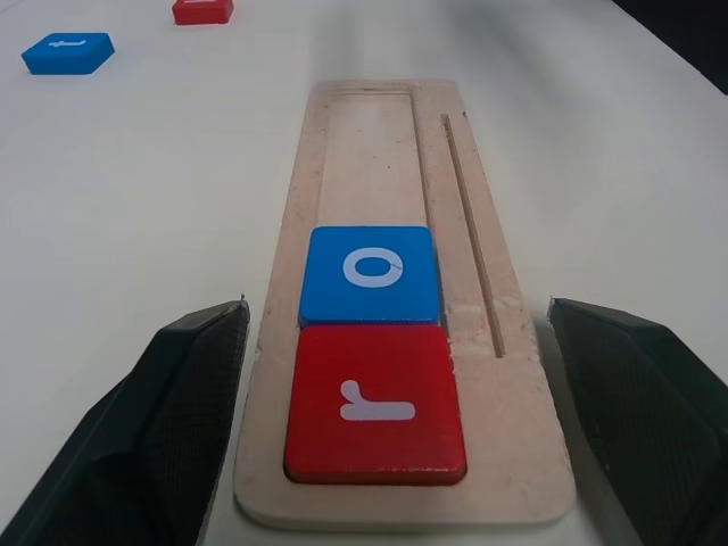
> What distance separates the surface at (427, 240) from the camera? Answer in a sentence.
The surface at (427, 240) sits 105 mm from the camera.
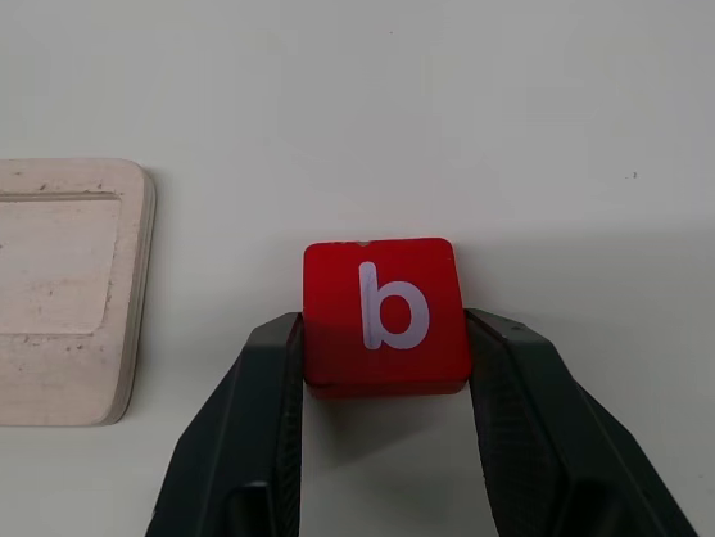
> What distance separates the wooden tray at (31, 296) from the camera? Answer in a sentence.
The wooden tray at (31, 296) sits 102 mm from the camera.
